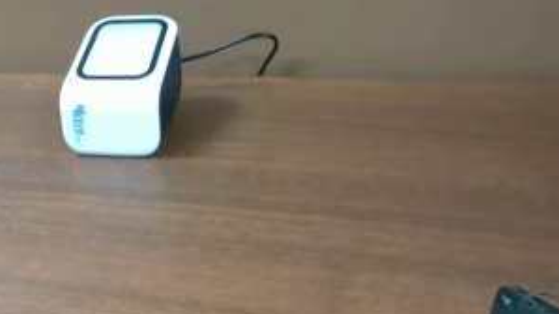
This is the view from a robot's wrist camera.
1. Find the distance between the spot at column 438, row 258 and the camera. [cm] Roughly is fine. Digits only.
40
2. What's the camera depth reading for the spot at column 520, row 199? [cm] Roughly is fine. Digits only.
45
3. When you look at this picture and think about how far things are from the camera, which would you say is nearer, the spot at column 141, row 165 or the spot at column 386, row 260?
spot at column 386, row 260
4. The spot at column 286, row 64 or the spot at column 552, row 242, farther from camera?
spot at column 286, row 64
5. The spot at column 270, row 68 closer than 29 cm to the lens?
no
